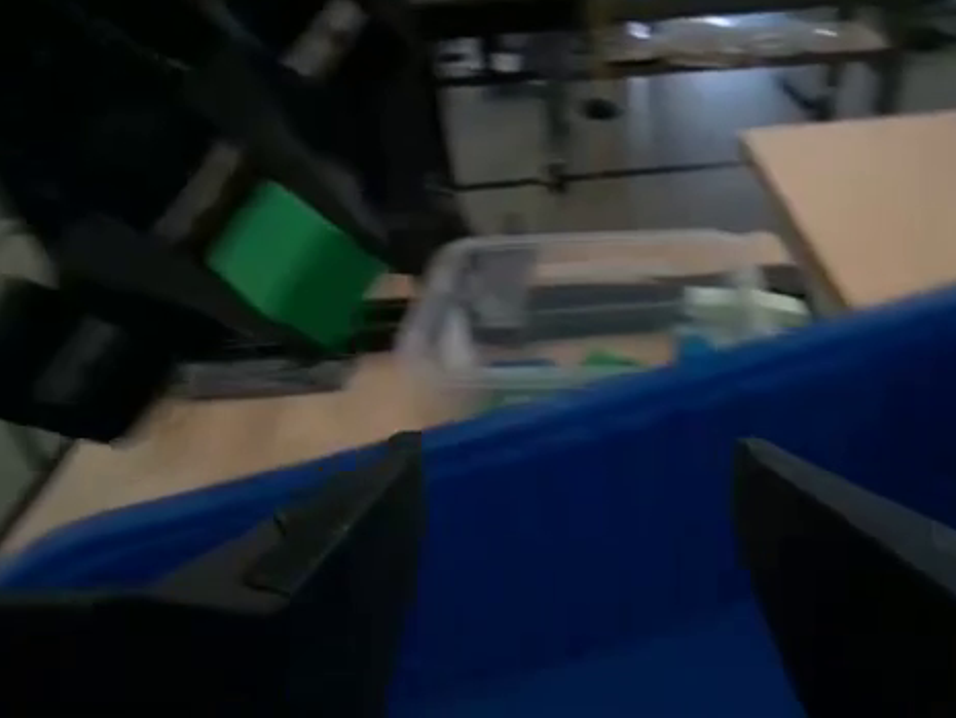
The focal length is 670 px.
[request] Relative to the gripper's current aim, how far over and up or down is the green block at [299, 268], in centimetres?
[reply] 7.0 left / 1.5 up
[request] How far should the end effector advance along its axis to be level with the green block at [299, 268], in centimetres? Digits only.
[reply] 7.3
